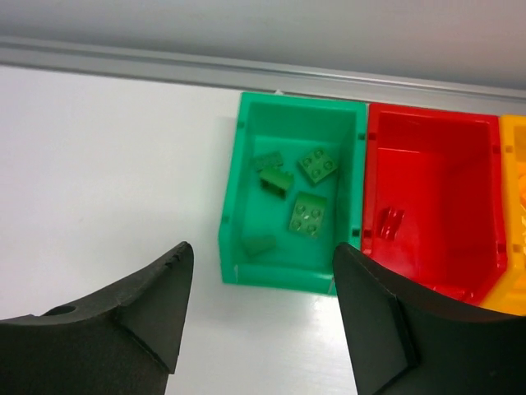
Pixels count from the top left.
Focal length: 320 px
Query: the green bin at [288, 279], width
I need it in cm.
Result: 11.8 centimeters
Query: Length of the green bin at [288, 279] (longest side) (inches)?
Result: 7.1 inches
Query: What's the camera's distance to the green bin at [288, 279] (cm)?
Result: 30.2 centimeters
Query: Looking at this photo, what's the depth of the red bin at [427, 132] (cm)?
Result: 32.2 centimeters
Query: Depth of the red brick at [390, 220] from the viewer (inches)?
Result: 13.4 inches
